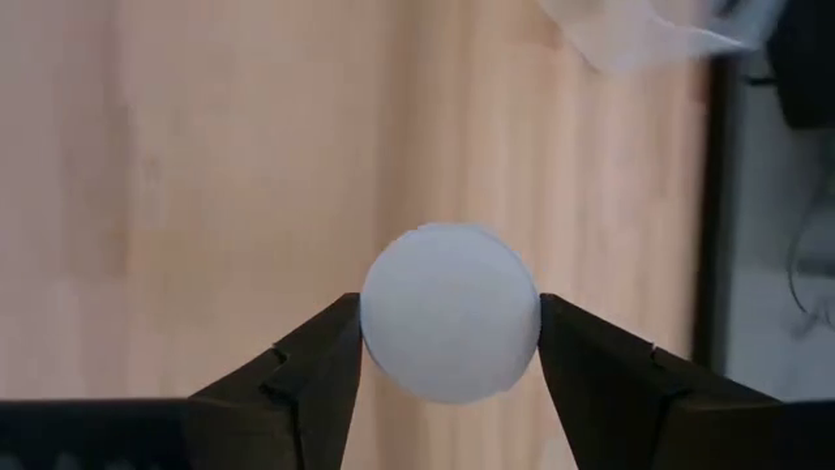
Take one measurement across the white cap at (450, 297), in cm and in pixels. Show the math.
True span ≈ 4.4 cm
Opposite edges: (450, 223), (450, 404)
Apparent span = 404 - 223 = 181 px
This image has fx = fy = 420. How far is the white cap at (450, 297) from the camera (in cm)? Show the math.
Distance from the camera = focal length * true span / apparent span = 420 * 4.4 / 181 = 10.2 cm
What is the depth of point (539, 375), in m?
0.277
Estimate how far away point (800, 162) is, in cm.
37.1
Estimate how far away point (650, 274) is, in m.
0.317
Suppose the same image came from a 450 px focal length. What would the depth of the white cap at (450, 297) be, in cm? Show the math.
Distance from the camera = focal length * true span / apparent span = 450 * 4.4 / 181 = 10.9 cm
